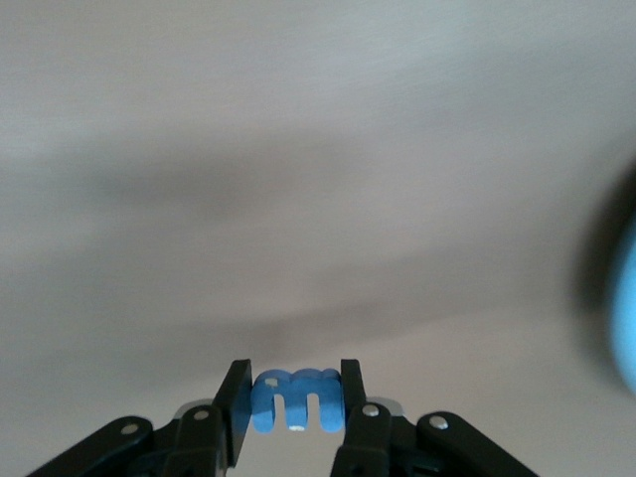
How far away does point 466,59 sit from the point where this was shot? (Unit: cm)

The camera is 17.6 cm from point 466,59.

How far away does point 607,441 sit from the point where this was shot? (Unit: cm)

The camera is 25.8 cm from point 607,441.

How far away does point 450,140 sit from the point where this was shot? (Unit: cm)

The camera is 18.7 cm from point 450,140.

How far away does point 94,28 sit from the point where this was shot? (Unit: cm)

The camera is 15.8 cm from point 94,28.

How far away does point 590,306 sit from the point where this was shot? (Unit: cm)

The camera is 22.3 cm from point 590,306.

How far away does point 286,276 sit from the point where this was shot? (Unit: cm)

The camera is 20.0 cm from point 286,276.

